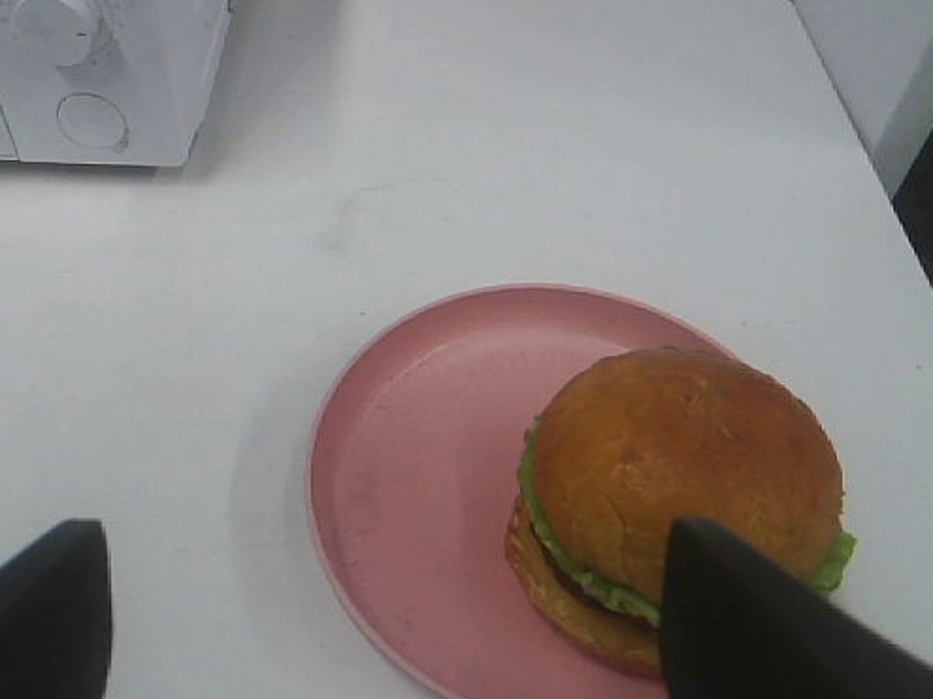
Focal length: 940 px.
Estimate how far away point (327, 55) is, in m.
0.624
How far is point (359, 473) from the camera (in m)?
0.406
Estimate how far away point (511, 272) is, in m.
0.497
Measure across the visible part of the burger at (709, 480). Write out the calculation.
Actual size ≈ 12.2 cm
Opposite edges: (516, 575), (821, 426)
Size in the image = √((821 - 516)² + (575 - 426)²) = 339 px
